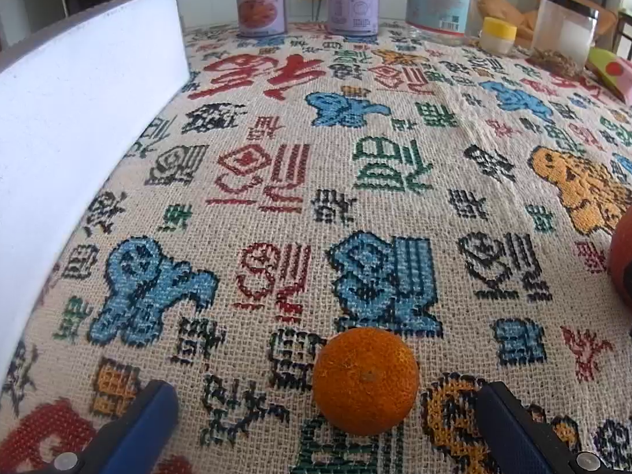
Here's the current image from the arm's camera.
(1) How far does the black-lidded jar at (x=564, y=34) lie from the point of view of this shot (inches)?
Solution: 11.9in from the camera.
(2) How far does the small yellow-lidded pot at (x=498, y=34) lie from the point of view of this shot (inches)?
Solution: 13.1in from the camera.
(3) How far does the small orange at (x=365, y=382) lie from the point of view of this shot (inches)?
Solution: 3.6in from the camera.
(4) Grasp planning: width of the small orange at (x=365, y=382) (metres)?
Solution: Close to 0.030m.
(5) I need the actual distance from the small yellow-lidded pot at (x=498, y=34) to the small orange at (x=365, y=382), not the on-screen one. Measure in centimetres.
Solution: Close to 46.8cm.
